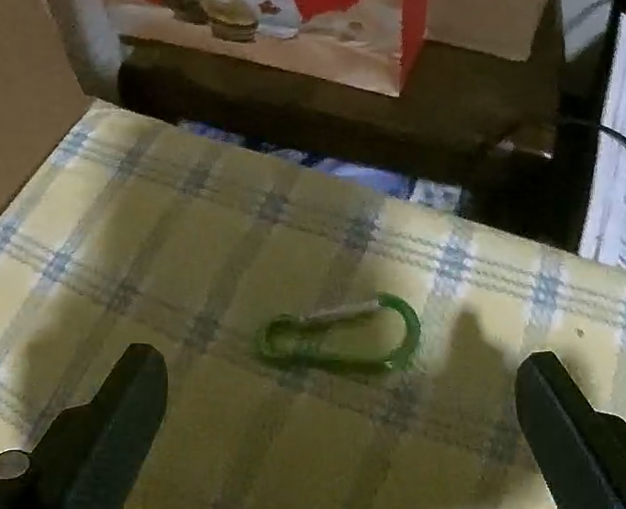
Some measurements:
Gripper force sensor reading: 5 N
Q: Less than 37 centimeters between the lens and the green carabiner at (342, 316)? Answer yes or no.
A: Yes
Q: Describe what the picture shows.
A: A green carabiner with a silvery gate lies on a yellow and blue checked cloth between two dark gripper fingers, with a printed box or bag and other items in the dim background.
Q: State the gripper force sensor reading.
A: 5 N
Q: Between point (565, 463) and point (37, 69), which is nearer the lens?
A: Point (565, 463)
Q: Depth to point (311, 174), please.
A: 18.8 centimeters
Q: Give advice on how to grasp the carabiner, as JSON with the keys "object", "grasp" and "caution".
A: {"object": "green carabiner", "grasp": "close the jaws across its narrow width, near the middle", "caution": "it lies flat on cloth, so come down gently and avoid pinching the fabric"}
